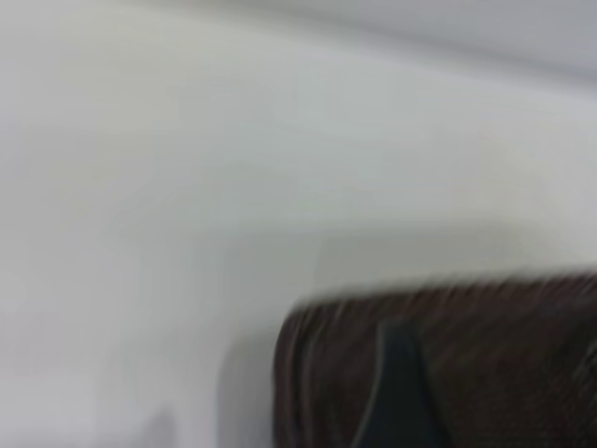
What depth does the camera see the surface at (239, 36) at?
Its depth is about 0.436 metres.
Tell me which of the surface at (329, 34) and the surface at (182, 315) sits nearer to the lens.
The surface at (182, 315), it seems.
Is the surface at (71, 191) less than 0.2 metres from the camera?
No.
